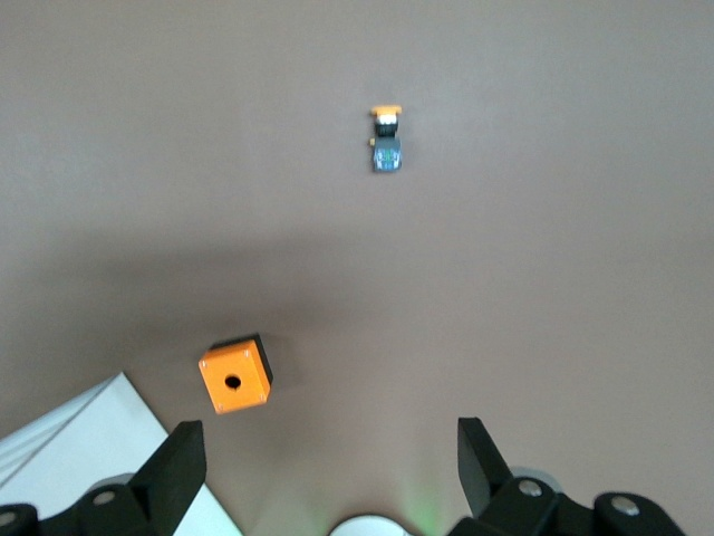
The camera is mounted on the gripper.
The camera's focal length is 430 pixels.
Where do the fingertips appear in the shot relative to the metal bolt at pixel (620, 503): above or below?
above
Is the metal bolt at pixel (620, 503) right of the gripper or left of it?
right
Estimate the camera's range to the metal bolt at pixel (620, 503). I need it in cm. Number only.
9.7
